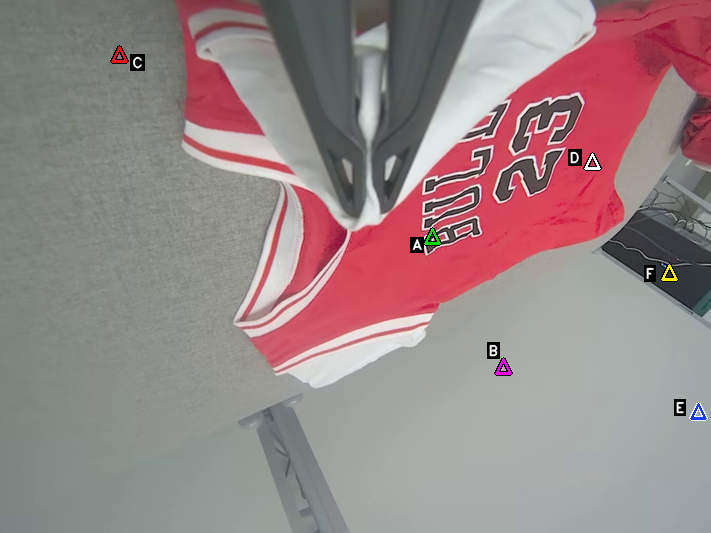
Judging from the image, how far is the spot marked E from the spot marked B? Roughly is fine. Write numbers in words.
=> Forty centimetres.
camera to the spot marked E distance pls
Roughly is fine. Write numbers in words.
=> Seventy-one centimetres.
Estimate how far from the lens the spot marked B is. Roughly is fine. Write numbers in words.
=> Seventy-six centimetres.
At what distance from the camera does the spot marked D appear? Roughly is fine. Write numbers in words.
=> Thirty-four centimetres.
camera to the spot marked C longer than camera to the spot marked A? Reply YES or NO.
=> NO.
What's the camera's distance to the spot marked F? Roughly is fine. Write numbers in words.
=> One hundred sixty-three centimetres.
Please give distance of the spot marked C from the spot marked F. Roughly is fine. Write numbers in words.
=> Two hundred seventeen centimetres.
